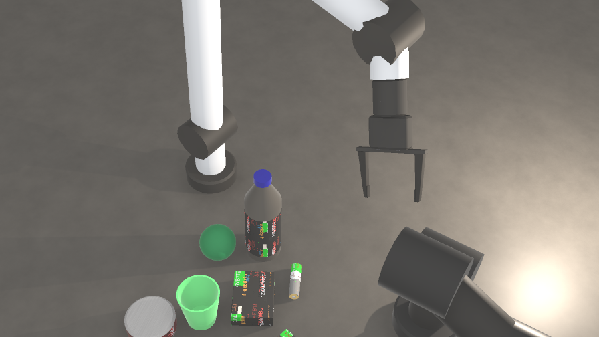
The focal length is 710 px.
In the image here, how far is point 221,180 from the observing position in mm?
1398

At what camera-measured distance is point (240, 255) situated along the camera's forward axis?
1.32 metres

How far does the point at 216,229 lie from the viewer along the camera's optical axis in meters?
1.28

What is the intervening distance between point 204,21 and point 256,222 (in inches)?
13.82

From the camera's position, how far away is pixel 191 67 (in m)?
1.21

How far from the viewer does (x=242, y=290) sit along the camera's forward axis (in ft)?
4.06

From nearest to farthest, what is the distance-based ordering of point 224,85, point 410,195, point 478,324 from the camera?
point 478,324, point 410,195, point 224,85

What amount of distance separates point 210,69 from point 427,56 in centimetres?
70.6

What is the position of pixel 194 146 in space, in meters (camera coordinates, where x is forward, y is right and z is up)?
(1.336, -0.197, 0.041)

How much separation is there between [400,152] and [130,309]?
52.2cm

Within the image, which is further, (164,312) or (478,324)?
(164,312)

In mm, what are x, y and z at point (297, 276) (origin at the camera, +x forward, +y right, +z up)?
(1273, -3, -193)

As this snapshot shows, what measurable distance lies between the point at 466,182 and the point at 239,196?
1.523ft

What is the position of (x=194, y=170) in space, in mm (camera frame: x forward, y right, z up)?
(1412, -209, -3)

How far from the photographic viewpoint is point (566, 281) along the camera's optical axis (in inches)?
51.31

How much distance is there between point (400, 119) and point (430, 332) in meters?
0.37

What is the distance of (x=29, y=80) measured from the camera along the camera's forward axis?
1626mm

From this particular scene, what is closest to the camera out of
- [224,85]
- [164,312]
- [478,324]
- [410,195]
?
[478,324]

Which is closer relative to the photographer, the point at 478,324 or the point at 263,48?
the point at 478,324

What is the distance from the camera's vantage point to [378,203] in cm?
141.4

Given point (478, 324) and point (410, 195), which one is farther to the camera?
point (410, 195)

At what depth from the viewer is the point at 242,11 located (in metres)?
1.83

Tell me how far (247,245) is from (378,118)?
36.5 centimetres
